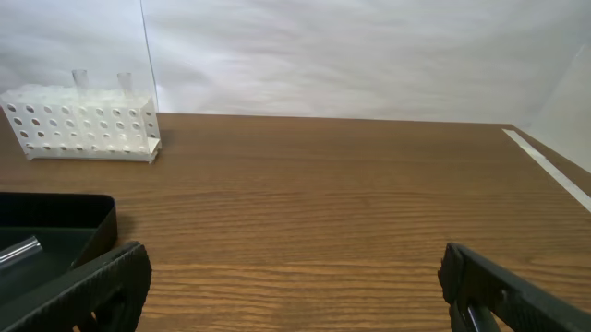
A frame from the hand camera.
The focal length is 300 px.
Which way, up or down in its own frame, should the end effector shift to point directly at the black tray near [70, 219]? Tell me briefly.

Go down.

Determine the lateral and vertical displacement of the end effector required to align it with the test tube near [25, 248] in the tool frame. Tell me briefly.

Shift 0.267 m left and 0.135 m down.

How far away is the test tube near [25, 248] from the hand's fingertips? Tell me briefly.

Approximately 0.332 m.

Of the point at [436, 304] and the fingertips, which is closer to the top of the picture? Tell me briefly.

The fingertips are closer to the top edge than the point at [436, 304].

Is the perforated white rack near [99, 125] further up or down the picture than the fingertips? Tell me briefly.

The perforated white rack near [99, 125] is further up in the picture.

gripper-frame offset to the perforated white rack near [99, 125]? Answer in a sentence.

Move the gripper 0.280 m left, 0.073 m down and 0.322 m forward.

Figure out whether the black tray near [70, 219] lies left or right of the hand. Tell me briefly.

For the black tray, it's left.

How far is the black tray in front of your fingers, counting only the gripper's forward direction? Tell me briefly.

Roughly 0.182 m ahead of the tips.

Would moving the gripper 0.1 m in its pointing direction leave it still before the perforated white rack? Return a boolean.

true

